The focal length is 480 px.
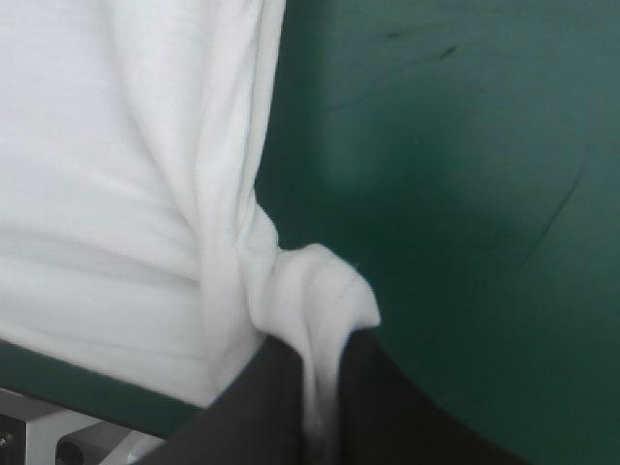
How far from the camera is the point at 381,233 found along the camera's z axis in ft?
0.563

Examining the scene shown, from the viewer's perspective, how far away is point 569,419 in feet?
0.558

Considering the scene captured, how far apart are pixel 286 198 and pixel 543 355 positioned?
0.106 metres

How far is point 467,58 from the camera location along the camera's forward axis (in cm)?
15.7

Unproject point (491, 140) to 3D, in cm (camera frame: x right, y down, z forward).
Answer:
(6.1, -2.3, 16.0)

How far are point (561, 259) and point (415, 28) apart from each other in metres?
0.091

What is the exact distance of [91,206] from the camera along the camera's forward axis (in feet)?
0.584

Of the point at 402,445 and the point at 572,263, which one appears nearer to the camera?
the point at 402,445

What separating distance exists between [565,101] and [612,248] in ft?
0.166

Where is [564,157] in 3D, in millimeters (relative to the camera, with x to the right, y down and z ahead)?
(83, -17, 157)

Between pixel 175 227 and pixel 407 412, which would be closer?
pixel 407 412

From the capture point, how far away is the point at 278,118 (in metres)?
0.171

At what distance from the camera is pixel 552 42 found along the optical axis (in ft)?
0.497

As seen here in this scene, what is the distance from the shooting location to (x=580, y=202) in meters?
0.158

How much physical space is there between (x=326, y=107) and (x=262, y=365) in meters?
0.105

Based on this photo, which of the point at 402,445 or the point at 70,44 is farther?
the point at 70,44

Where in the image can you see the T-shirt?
(320,292)

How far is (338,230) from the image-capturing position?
174mm
